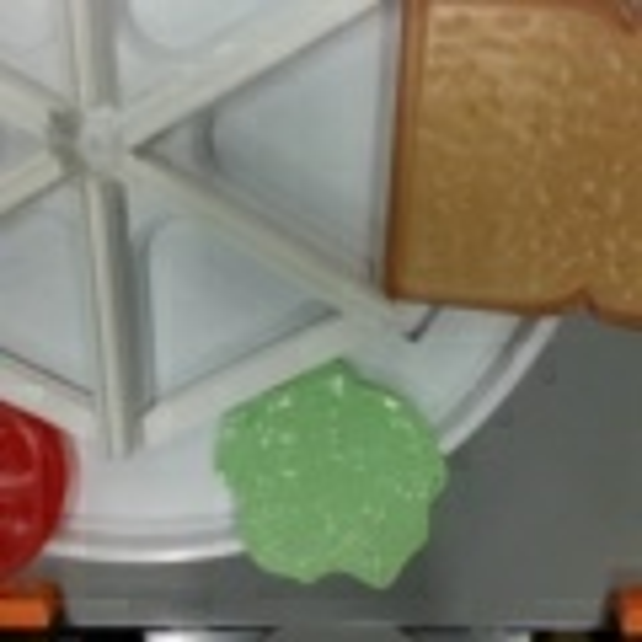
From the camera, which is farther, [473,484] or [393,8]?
[473,484]

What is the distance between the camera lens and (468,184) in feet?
0.690

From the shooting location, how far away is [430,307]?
9.53 inches

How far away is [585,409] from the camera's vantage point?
353 millimetres

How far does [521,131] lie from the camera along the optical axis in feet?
0.666

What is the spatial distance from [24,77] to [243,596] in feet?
0.856

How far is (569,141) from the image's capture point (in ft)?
0.661

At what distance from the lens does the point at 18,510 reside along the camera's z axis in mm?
249

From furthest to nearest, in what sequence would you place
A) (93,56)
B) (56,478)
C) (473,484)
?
(473,484)
(56,478)
(93,56)

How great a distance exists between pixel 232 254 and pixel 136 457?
0.076 m

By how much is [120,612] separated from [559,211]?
293 millimetres

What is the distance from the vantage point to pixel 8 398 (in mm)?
241

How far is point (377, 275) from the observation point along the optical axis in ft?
0.751

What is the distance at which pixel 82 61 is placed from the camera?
197 mm

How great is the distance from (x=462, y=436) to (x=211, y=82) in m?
0.125

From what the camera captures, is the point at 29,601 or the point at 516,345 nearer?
the point at 516,345

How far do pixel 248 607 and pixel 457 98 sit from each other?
273 millimetres

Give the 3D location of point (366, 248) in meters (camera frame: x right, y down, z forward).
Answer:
(0.005, -0.028, 0.230)

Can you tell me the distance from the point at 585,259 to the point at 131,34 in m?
0.130

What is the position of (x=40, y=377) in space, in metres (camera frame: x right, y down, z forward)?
(-0.092, 0.009, 0.244)

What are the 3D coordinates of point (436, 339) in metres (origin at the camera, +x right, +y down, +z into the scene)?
(0.027, -0.002, 0.246)

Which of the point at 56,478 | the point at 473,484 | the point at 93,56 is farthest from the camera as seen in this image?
the point at 473,484
